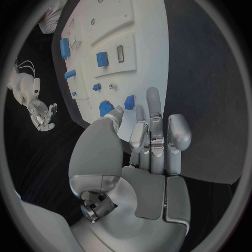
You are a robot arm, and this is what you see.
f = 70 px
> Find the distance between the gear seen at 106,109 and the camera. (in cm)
18.2 cm
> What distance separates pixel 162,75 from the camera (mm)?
93 mm
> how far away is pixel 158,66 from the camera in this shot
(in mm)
90 mm
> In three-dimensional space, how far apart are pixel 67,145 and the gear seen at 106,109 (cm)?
97.4 cm
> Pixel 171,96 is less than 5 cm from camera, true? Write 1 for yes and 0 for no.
0
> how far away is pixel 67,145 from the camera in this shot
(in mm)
749 mm
